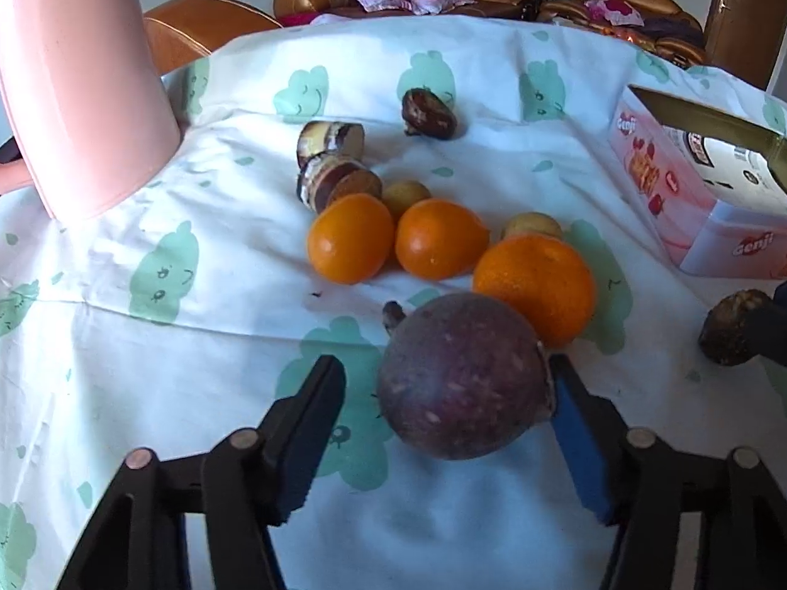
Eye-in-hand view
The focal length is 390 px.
Operator: Which would a lidar pulse from the camera bounce back from later: the round purple fruit at (465, 376) or the dark brown fruit at (429, 114)?
Robot: The dark brown fruit
Operator: Using a depth slice that isolates whichever of the round purple fruit at (465, 376) and the dark brown fruit at (429, 114) is nearer, would the slice exclude the dark brown fruit at (429, 114)?
Robot: Yes
